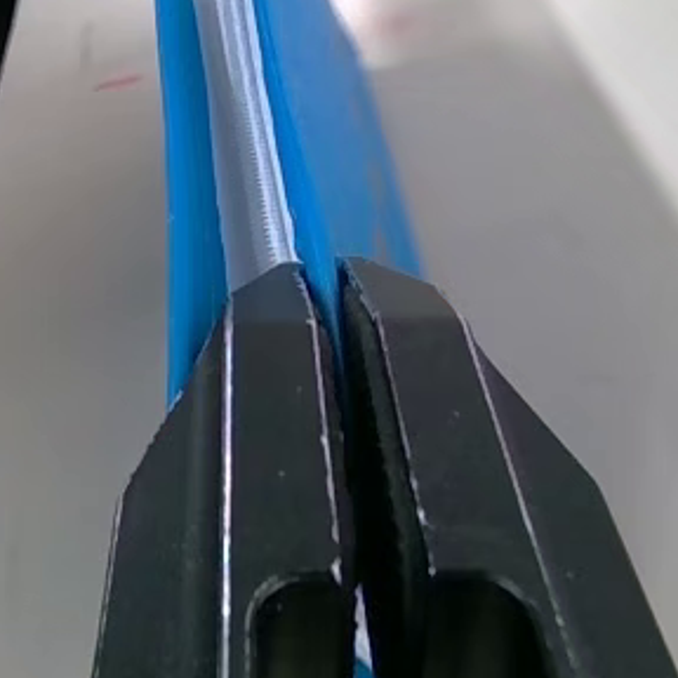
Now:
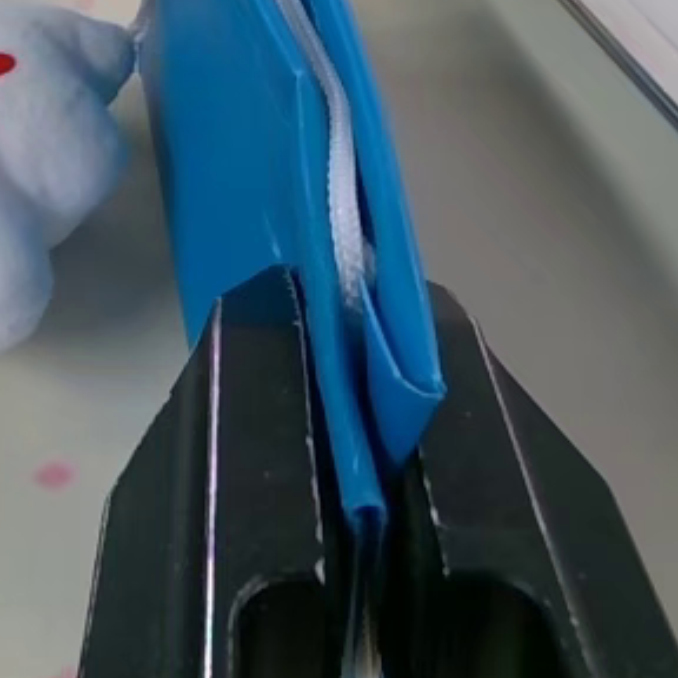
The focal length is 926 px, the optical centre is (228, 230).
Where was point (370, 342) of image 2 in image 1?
on the gripper
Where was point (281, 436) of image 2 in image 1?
on the gripper
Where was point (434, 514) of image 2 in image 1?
on the gripper
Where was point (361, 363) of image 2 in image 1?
on the gripper
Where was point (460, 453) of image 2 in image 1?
on the gripper
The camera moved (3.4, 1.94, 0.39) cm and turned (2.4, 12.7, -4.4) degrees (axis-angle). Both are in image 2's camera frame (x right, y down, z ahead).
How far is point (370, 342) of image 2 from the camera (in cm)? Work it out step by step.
Same point in image 1: it moves with the camera, so can't triangulate
Estimated depth ≈ 7.0 cm
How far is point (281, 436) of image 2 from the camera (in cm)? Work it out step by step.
Same point in image 1: it moves with the camera, so can't triangulate
Estimated depth ≈ 6.6 cm
